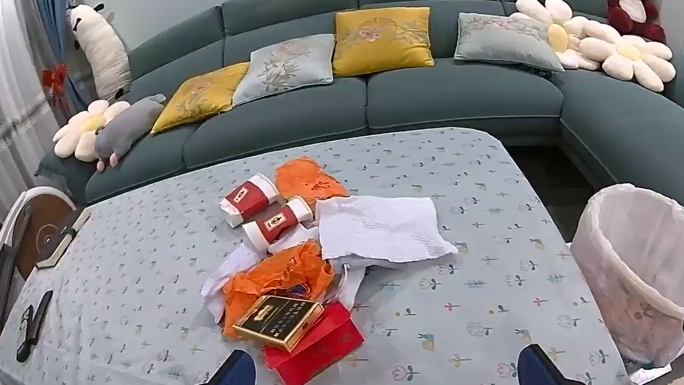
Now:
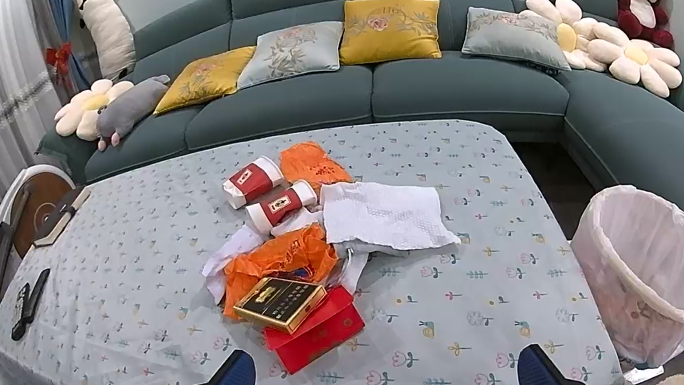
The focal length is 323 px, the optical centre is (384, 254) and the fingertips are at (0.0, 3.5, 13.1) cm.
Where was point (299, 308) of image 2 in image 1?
[297, 326]
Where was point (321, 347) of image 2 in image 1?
[321, 364]
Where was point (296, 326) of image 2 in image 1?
[294, 344]
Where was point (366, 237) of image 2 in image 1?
[362, 251]
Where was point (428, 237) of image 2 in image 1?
[425, 248]
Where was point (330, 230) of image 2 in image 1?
[325, 246]
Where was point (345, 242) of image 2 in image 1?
[340, 258]
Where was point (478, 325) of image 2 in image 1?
[478, 336]
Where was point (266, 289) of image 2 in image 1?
[264, 307]
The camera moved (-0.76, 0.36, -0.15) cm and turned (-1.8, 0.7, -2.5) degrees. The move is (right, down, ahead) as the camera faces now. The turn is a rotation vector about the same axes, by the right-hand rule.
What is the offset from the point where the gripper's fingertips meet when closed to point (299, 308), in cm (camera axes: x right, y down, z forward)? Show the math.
In image 1: (297, 326)
Lens distortion: small
Without the rotation = (297, 326) rotated by (1.8, -0.7, 2.5) degrees = (290, 312)
Shift in x = 290 - 299 = -9 px, too small to triangulate
Estimated depth ≈ 27.8 cm
Right of the camera ≈ -7.5 cm
Down from the camera ≈ 4.8 cm
From the fingertips = (right, down, depth) - fingertips = (-7.5, 4.8, 27.8) - (0.0, 3.5, 13.1) = (-7.5, 1.3, 14.7) cm
Would the fingertips close on that exact spot? no
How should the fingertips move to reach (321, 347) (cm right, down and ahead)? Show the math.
In image 1: (321, 364)
Lens distortion: small
Without the rotation = (321, 364) rotated by (1.8, -0.7, 2.5) degrees = (313, 350)
Shift in x = 313 - 321 = -8 px, too small to triangulate
Estimated depth ≈ 29.6 cm
Right of the camera ≈ -6.0 cm
Down from the camera ≈ 8.9 cm
From the fingertips = (right, down, depth) - fingertips = (-6.0, 8.9, 29.6) - (0.0, 3.5, 13.1) = (-6.0, 5.4, 16.5) cm
Would the fingertips close on that exact spot? no
